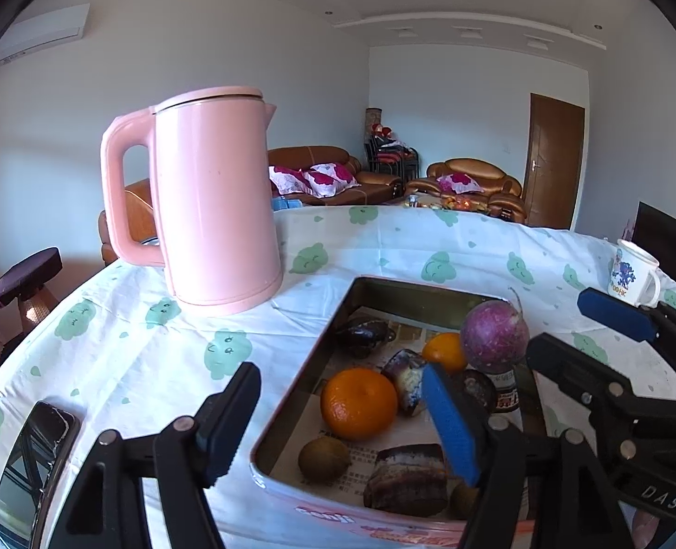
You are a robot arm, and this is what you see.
Q1. Assess if the tin tray at (x=302, y=380) is at a larger distance from the camera than the point at (x=405, y=245). (Y/N)
A1. N

Q2. Assess if the point at (x=106, y=291) is at a larger distance from the camera than the point at (x=514, y=178). (Y/N)
A2. N

Q3. Assess if the point at (x=508, y=406) is at a larger distance from the camera than the point at (x=306, y=342). (Y/N)
A3. N

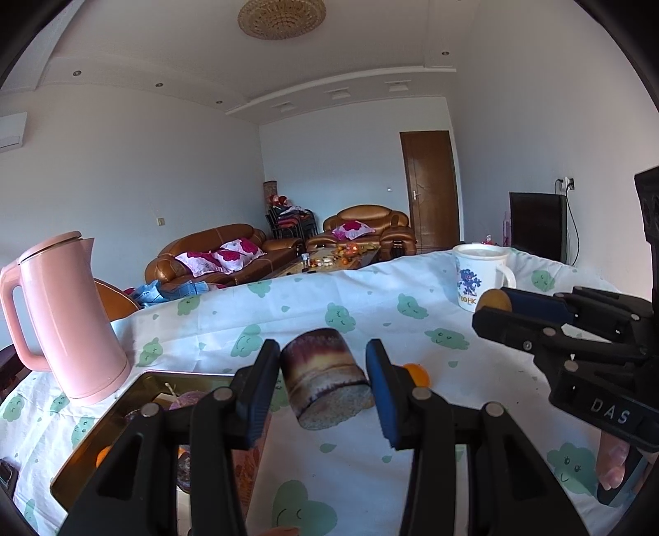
Q4. Assess if the point at (x=116, y=273) is at a larger distance from the camera than the metal tin at (x=124, y=396). (Y/N)
A4. Y

Q5. Assess if the point at (x=185, y=160) is at a larger distance from the camera than the point at (x=231, y=125). (Y/N)
A5. N

Q6. Assess if the point at (x=312, y=239) is at a larger distance from the camera than the point at (x=515, y=322). (Y/N)
A6. Y

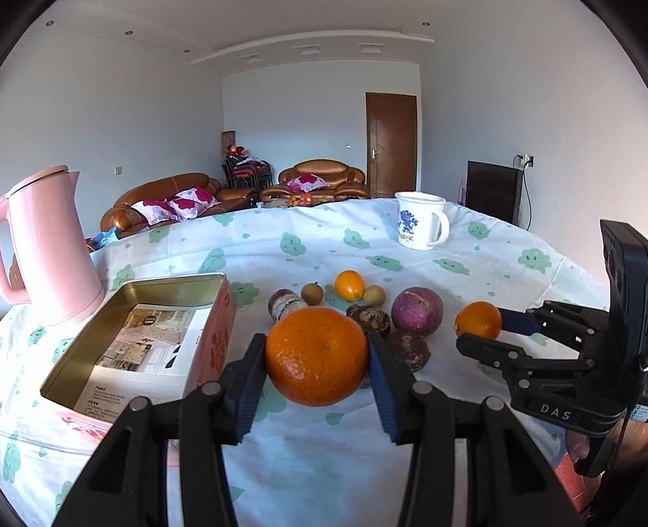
Q7. Assess if the point at (x=119, y=170) is at a larger distance from the camera than the tablecloth at (x=324, y=241). (Y/N)
A7. Y

Q8. Assess if the point at (x=359, y=284) is at a larger distance from the camera than the point at (x=133, y=125). (Y/N)
A8. N

Q9. Assess if the point at (x=131, y=122) is at a larger distance from the camera than the tin box at (x=138, y=336). (Y/N)
A9. Y

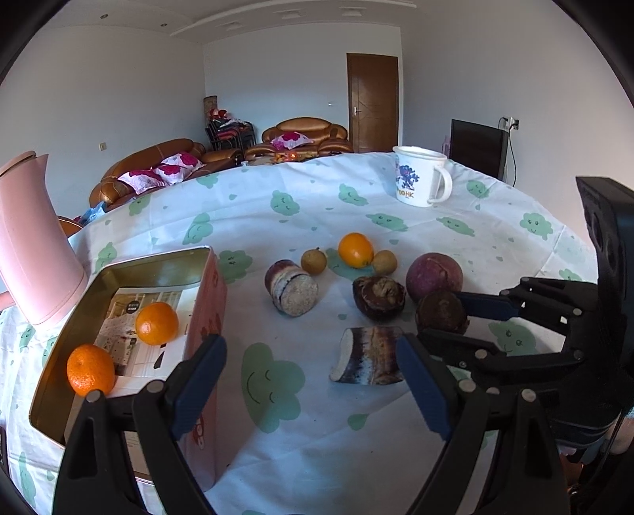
Q10. Assess if the point at (x=295, y=466) is at a larger distance from the camera than the pink tin at (x=206, y=301). (Y/N)
A10. N

Q11. Assess if the point at (x=305, y=447) is at a larger distance from the camera than the point at (x=345, y=101). (Y/N)
A11. N

Q12. Assess if the point at (x=423, y=276) is at a larger distance from the camera than the point at (x=314, y=188). (Y/N)
A12. N

